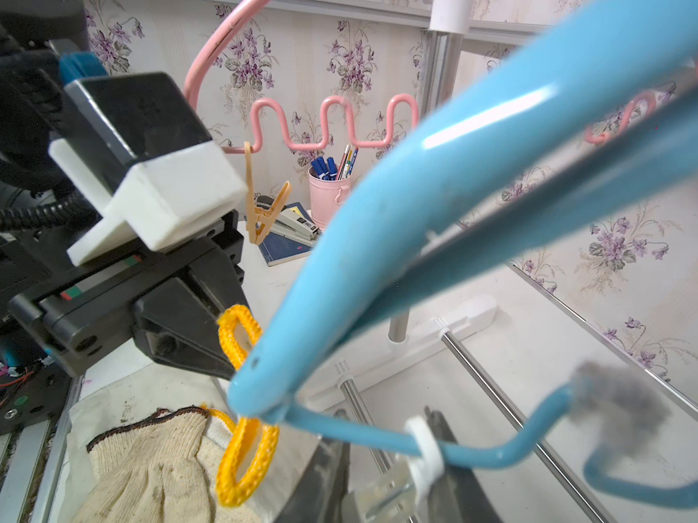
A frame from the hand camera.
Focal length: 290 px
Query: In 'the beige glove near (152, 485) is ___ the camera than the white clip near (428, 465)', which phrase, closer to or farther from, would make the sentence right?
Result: Farther from
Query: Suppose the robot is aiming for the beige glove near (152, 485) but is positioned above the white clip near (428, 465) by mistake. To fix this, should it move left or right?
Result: Left
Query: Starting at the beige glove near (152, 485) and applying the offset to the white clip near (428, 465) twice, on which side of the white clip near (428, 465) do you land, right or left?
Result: Right
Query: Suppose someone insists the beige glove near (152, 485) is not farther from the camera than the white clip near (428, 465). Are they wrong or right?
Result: Wrong
